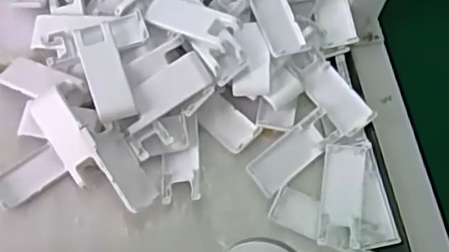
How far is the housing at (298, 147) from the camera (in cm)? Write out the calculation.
Endpoints: (256, 184), (331, 122)
Physical size ≈ 9.7 cm
Size in the image = √((331 − 256)² + (184 − 122)²) = 97 px
Focal length ≈ 580 px
Depth = focal length × physical size / size in the image = 580 × 9.7 / 97 = 58.0 cm
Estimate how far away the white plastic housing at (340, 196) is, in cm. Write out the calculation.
Endpoints: (347, 144), (338, 248)
Physical size ≈ 10.1 cm
Size in the image = √((347 − 338)² + (248 − 144)²) = 104 px
Depth = focal length × physical size / size in the image = 580 × 10.1 / 104 = 56.3 cm
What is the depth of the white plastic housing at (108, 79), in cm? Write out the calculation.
Endpoints: (88, 27), (119, 120)
Physical size ≈ 9.7 cm
Size in the image = √((119 − 88)² + (120 − 27)²) = 98 px
Depth = focal length × physical size / size in the image = 580 × 9.7 / 98 = 57.4 cm
